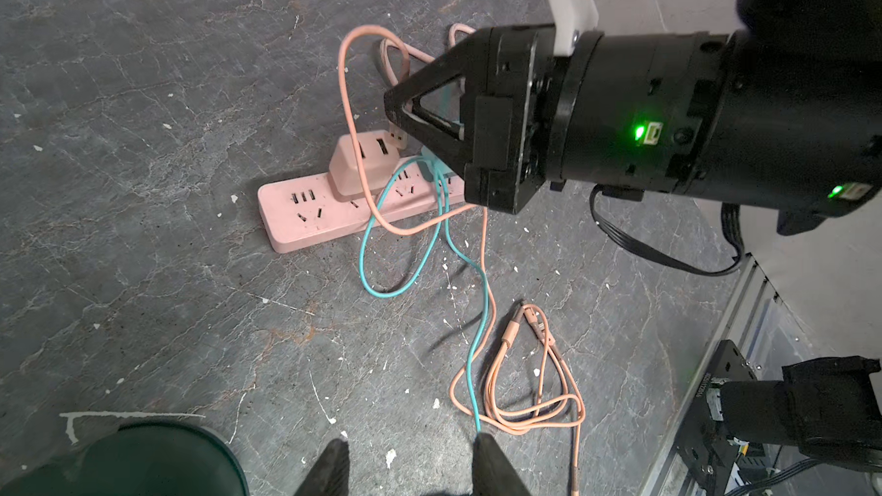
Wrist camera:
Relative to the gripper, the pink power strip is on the left.
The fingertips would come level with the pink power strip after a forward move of 171 mm.
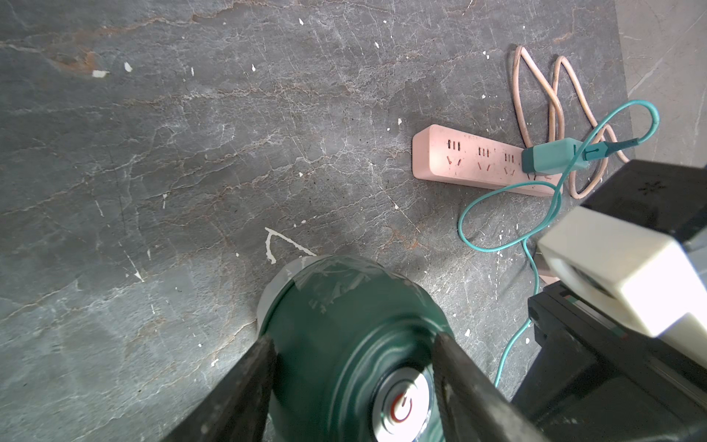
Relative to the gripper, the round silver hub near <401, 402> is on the right.
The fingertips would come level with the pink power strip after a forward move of 167 mm.
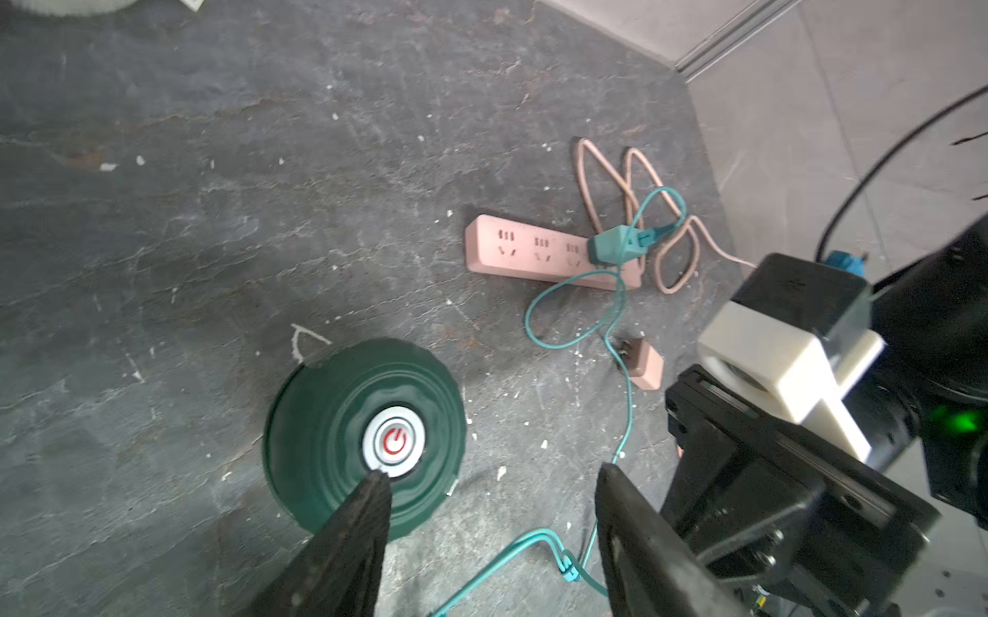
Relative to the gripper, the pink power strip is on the right.
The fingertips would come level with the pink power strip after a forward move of 232 mm.
